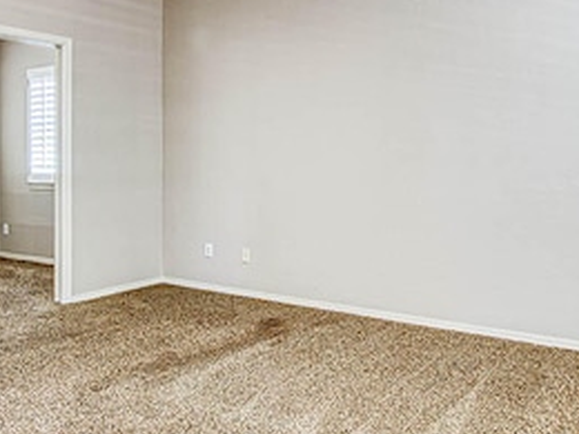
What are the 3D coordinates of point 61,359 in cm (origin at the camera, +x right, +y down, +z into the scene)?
(-130, 80, 368)

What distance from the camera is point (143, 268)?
5.73 meters

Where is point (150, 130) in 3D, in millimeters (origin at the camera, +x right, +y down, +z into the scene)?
(-1238, -766, 5697)

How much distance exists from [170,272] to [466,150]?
109 inches

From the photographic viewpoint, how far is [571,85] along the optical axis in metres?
4.19

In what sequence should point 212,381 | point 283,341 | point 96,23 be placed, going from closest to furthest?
point 212,381 < point 283,341 < point 96,23

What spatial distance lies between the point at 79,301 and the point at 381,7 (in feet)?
10.3

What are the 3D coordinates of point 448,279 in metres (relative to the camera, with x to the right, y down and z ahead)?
(1.03, 0.40, 4.65)

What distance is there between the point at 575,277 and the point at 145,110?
3.49 meters

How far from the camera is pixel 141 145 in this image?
5.62 meters

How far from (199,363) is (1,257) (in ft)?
13.7

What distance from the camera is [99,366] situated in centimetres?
361

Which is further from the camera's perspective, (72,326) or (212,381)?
(72,326)

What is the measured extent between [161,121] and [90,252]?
1367mm

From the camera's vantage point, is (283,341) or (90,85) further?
(90,85)

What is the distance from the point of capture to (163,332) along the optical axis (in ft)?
14.2

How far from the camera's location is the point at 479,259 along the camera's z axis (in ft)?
14.9

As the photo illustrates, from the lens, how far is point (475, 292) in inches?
180

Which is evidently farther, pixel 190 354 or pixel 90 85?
pixel 90 85

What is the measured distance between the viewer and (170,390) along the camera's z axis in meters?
3.29

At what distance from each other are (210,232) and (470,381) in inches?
105

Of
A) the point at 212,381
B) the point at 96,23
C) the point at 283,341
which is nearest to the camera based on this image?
the point at 212,381

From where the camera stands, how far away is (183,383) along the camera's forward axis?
3395 mm
